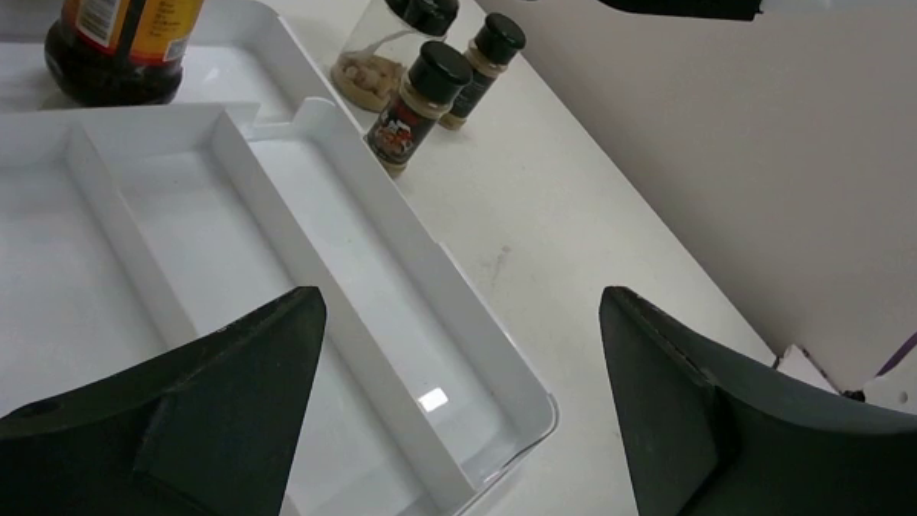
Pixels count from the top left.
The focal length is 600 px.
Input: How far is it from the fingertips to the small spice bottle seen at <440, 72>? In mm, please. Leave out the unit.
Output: 273
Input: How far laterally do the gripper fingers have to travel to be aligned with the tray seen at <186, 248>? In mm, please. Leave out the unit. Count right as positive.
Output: -153
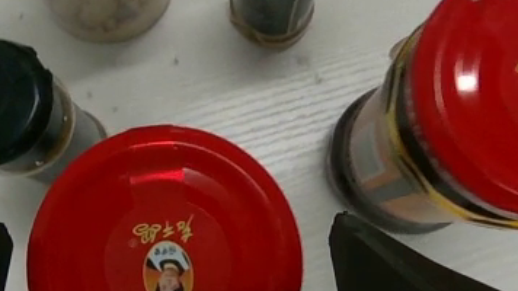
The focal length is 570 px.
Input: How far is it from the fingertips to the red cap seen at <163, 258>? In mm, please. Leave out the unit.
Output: 16
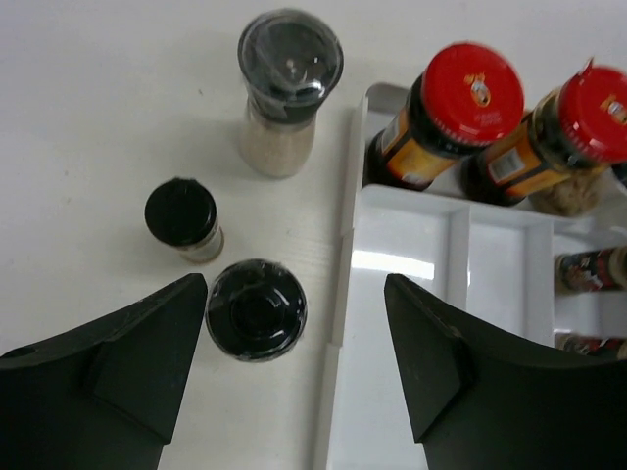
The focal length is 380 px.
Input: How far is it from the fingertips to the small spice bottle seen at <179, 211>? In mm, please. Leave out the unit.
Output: 103
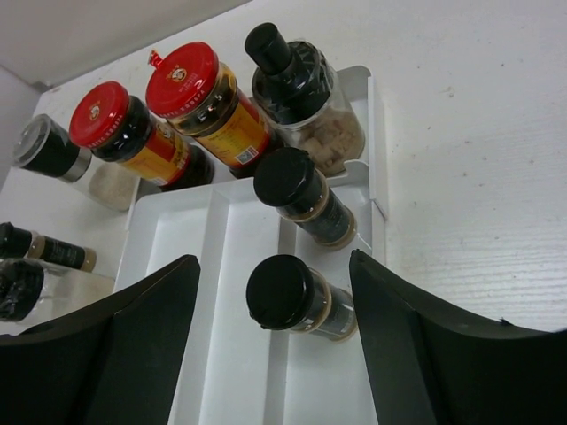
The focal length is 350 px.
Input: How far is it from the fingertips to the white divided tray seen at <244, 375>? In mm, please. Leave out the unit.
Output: 187
